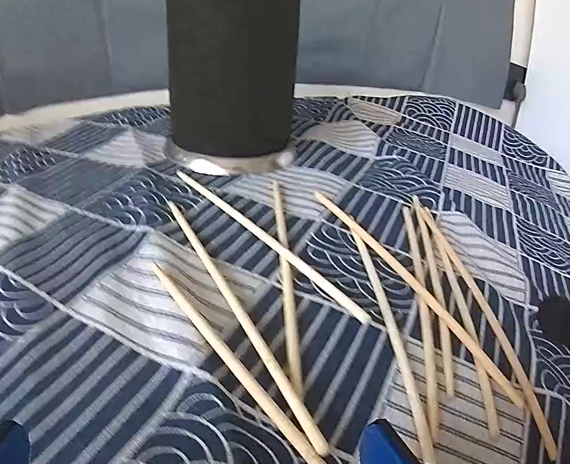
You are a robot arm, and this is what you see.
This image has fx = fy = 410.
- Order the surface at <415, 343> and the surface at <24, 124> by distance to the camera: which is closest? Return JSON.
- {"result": "surface at <415, 343>"}
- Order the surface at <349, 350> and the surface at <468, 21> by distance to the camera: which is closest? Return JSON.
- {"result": "surface at <349, 350>"}
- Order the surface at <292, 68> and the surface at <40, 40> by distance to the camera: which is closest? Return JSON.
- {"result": "surface at <292, 68>"}
